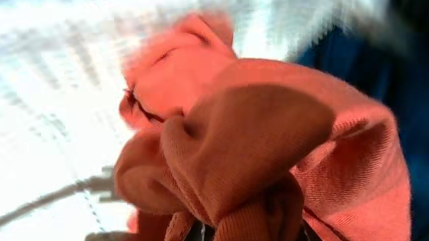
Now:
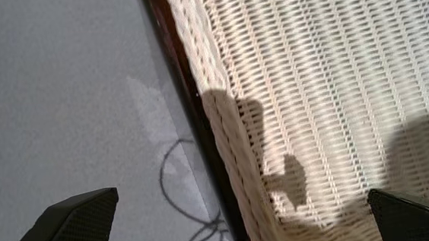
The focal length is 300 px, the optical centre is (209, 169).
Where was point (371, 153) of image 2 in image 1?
out of view
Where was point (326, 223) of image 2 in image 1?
out of view
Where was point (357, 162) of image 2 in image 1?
out of view
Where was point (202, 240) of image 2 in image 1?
out of view
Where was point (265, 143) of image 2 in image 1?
out of view
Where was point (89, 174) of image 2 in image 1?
out of view
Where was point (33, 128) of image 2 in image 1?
out of view
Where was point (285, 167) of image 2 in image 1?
out of view
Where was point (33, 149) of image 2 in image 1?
out of view
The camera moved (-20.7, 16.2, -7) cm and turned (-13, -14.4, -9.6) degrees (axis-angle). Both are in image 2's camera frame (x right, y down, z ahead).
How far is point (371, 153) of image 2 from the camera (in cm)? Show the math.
Same point in image 1: out of view, so can't triangulate
Estimated depth ≈ 25.6 cm
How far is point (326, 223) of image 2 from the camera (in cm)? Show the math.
Same point in image 1: out of view, so can't triangulate
Estimated depth ≈ 24.6 cm
